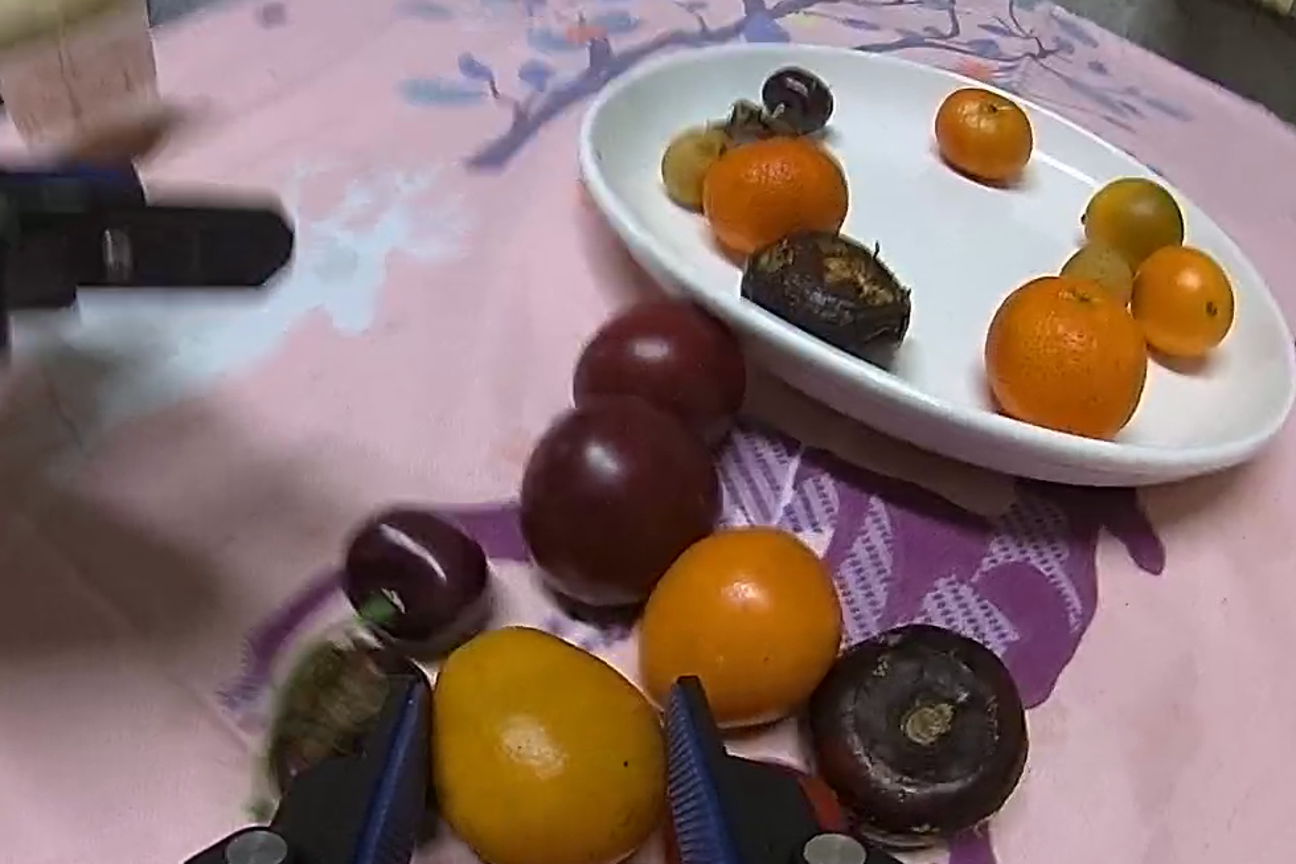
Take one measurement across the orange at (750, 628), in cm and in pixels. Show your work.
Actual size ≈ 3.4 cm
Endpoints: (654, 587), (832, 664)
Apparent size = √((832 − 654)² + (664 − 587)²) = 194 px
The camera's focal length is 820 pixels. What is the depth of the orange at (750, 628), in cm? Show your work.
Depth = focal length × actual size / apparent size = 820 × 3.4 / 194 = 14.4 cm
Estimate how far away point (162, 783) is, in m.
0.139
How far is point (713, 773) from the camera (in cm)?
9.6
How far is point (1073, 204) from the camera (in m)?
0.272
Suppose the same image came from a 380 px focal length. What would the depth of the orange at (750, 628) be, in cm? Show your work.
Depth = focal length × actual size / apparent size = 380 × 3.4 / 194 = 6.7 cm
